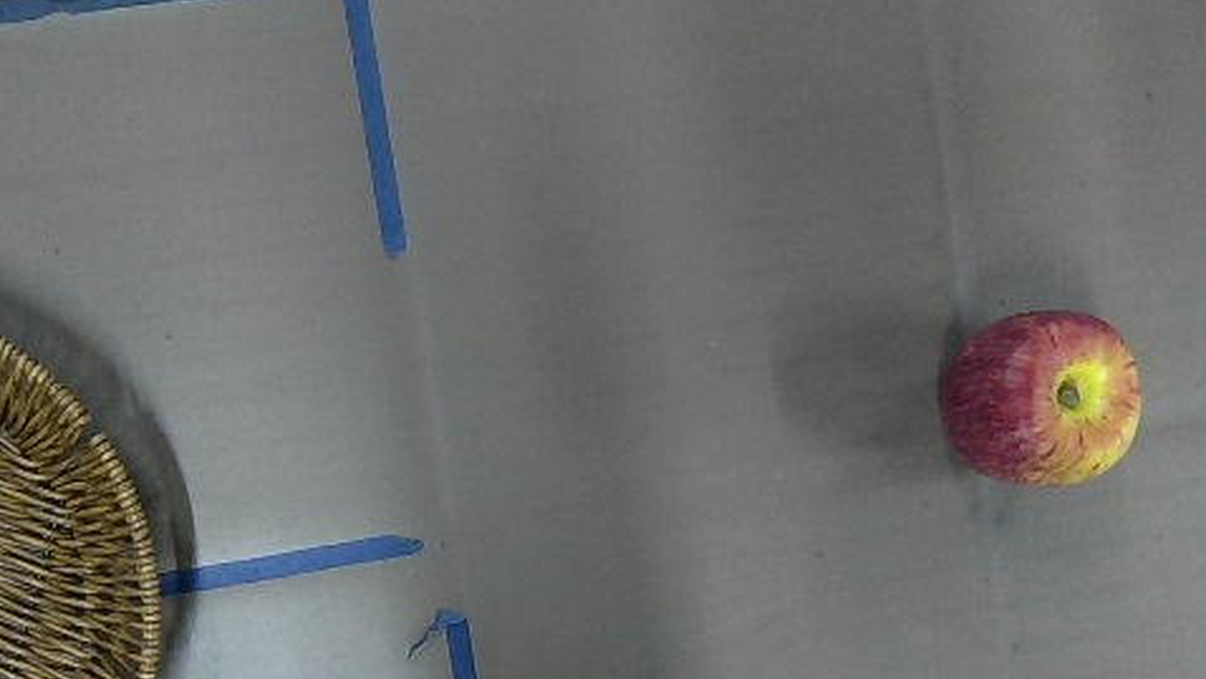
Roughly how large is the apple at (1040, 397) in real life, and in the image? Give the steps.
Real size ~ 6.8 cm
Endpoints: (1040, 311), (1040, 483)
Size in the image = 483 - 311 = 172 px
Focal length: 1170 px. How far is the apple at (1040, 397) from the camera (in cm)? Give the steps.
Depth = focal length * real size / size in the image = 1170 * 6.8 / 172 = 46.3 cm
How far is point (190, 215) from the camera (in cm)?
47.5
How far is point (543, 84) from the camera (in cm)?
48.6
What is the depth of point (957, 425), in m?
0.473
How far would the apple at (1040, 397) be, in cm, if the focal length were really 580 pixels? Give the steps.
Depth = focal length * real size / size in the image = 580 * 6.8 / 172 = 22.9 cm
